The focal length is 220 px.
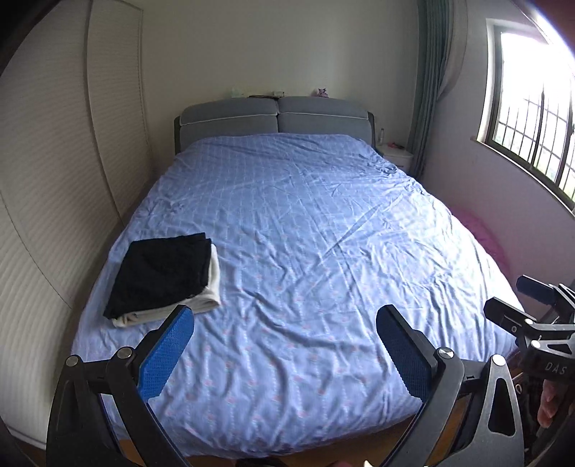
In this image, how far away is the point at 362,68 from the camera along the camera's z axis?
167.9 cm

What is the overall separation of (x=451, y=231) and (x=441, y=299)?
0.467m

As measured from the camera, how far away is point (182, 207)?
94.3 centimetres

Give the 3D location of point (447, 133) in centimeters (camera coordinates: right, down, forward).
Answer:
(159.4, -107.5, 152.8)

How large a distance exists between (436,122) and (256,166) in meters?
1.937

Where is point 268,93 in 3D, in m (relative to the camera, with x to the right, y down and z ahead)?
(-0.157, -1.479, 1.822)

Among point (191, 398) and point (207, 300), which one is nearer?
point (191, 398)

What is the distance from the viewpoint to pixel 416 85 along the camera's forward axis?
166.5cm

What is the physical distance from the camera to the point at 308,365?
0.455 m

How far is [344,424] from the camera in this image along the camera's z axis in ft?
1.203

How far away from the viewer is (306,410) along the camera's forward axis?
1.249ft

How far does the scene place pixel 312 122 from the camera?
173.5 centimetres

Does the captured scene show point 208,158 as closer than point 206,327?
No

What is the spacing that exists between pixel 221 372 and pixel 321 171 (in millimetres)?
1149

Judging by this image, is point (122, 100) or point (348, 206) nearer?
point (348, 206)

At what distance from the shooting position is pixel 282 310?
0.561 metres

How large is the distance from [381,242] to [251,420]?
2.330 feet

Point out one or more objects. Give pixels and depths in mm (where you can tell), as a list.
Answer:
- ribbed cream wardrobe (47,198)
- pants (160,273): 542 mm
- bed (306,252): 724 mm
- grey padded headboard (275,115): 1735 mm
- white bedside table (395,156): 2024 mm
- barred window (532,119)
